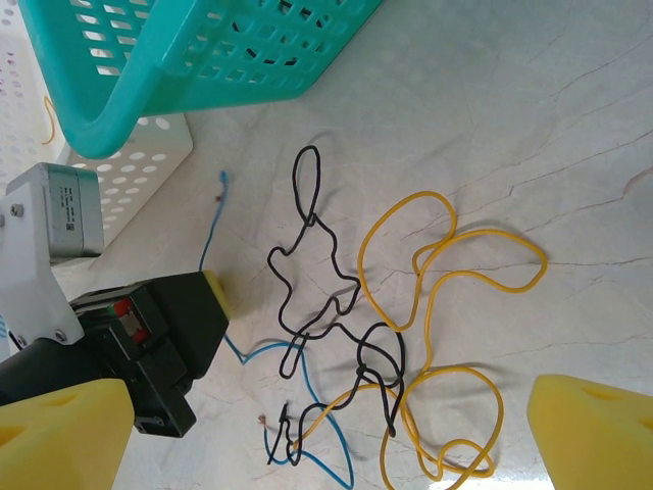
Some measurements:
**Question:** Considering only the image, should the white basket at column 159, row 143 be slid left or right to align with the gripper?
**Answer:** Right

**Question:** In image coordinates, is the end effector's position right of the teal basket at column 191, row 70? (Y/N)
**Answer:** Y

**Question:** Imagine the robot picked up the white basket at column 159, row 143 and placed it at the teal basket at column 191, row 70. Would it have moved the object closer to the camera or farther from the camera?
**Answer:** Closer

